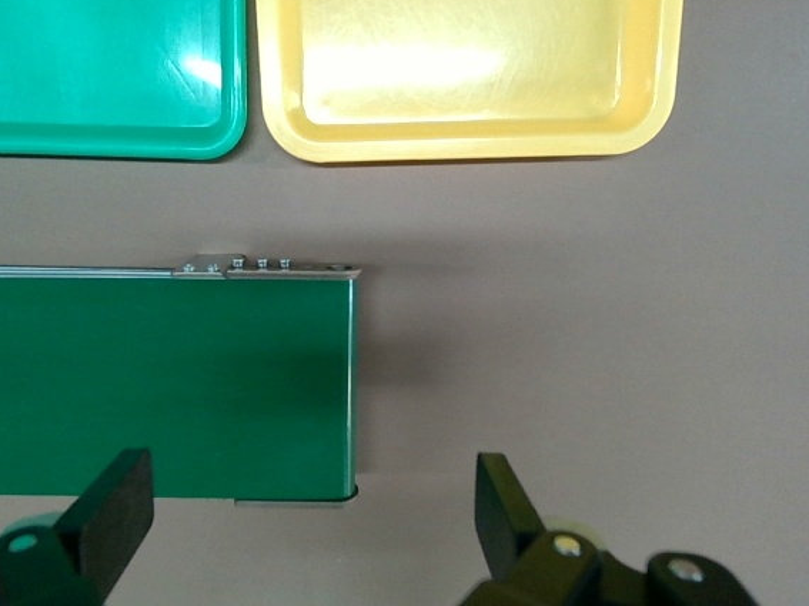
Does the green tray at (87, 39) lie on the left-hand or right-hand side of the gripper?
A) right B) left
B
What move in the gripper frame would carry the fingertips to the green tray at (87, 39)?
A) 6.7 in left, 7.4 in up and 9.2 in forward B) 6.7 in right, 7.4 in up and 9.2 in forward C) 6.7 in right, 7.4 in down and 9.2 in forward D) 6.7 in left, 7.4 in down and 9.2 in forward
A
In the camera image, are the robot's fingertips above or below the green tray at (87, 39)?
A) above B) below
B
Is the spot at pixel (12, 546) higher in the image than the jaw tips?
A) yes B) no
B
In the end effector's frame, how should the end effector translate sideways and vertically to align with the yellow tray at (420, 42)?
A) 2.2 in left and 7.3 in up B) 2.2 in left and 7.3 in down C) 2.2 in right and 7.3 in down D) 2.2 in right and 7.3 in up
D
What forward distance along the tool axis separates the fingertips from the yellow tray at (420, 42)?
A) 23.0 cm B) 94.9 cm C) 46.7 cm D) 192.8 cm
A
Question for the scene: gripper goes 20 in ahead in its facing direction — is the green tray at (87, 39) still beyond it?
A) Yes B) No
B
